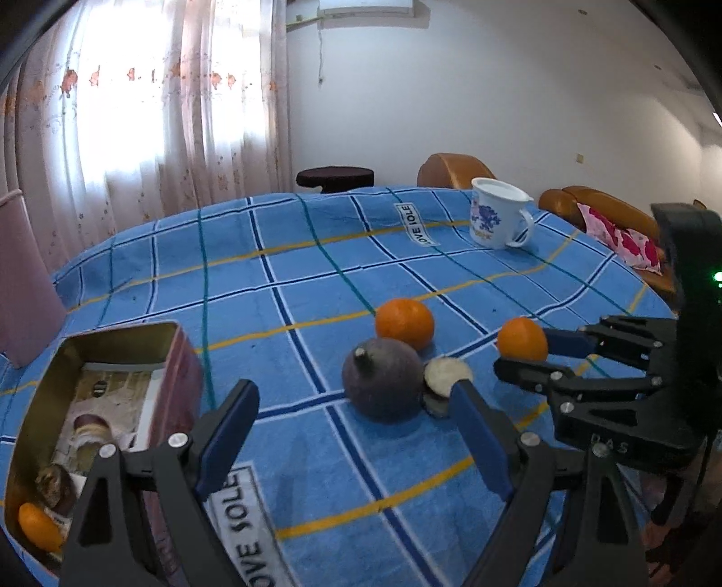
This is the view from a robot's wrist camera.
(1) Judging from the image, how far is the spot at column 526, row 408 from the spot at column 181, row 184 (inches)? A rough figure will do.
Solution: It comes to 58 in.
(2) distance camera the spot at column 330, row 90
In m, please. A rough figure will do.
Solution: Estimated at 1.88 m.
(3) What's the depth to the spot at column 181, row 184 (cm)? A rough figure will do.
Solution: Somewhere near 106 cm.
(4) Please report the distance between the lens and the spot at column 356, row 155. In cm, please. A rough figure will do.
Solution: I'd say 221 cm.
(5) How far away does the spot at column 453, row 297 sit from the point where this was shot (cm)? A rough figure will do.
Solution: Around 28 cm.
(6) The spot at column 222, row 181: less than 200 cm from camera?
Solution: yes
